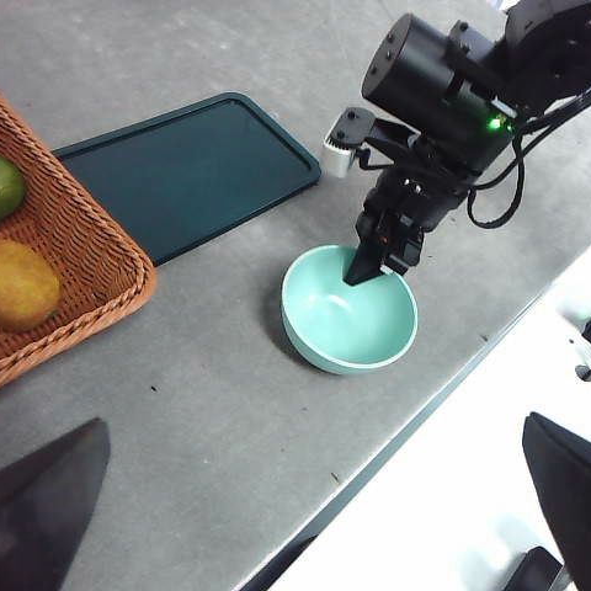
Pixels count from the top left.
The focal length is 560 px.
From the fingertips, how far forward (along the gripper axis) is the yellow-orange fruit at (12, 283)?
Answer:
About 27.4 centimetres.
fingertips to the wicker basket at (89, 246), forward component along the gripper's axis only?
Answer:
That'd be 33.3 centimetres.
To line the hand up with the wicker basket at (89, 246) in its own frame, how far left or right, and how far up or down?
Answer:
Aligning the claw with the wicker basket at (89, 246) in the gripper frame takes 18.6 centimetres to the left and 5.0 centimetres down.
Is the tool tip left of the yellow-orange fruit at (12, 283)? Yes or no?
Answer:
no
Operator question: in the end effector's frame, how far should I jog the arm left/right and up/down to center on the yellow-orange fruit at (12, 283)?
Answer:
Go 21.9 centimetres to the left and 6.1 centimetres down.
